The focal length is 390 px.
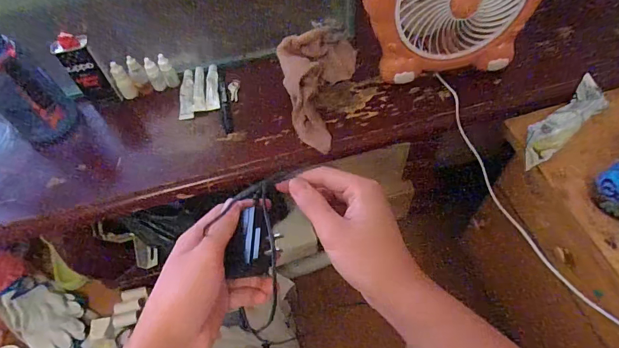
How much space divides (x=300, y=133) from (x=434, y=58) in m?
0.232

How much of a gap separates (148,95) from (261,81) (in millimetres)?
195

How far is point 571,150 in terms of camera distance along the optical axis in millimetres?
569

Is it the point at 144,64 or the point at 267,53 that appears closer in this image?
the point at 144,64

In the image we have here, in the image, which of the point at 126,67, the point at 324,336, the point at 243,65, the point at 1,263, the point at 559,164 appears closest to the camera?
the point at 559,164

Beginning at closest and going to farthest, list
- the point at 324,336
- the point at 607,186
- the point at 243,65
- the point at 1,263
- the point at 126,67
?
the point at 607,186
the point at 126,67
the point at 243,65
the point at 324,336
the point at 1,263

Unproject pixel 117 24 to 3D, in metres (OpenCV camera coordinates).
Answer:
(-0.295, -0.230, 0.600)

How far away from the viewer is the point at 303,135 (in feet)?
1.887

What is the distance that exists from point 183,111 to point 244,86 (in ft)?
0.349

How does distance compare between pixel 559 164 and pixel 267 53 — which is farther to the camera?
pixel 267 53

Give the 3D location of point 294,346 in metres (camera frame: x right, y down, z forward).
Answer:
(-0.033, 0.370, 0.833)

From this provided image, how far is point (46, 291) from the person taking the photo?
3.218 feet

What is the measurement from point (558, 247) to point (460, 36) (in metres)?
0.349

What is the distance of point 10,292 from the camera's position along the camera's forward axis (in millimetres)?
937

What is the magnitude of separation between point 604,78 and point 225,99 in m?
0.647

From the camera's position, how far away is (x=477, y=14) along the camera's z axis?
0.532 metres

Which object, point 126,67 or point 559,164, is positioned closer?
point 559,164

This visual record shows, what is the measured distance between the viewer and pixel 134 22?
61.8 centimetres

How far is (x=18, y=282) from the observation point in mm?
956

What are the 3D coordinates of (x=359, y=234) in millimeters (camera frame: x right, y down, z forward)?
(40, 48, 308)

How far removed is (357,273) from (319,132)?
0.308m

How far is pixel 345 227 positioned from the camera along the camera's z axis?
1.018ft

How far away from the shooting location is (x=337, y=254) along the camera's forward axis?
1.010ft
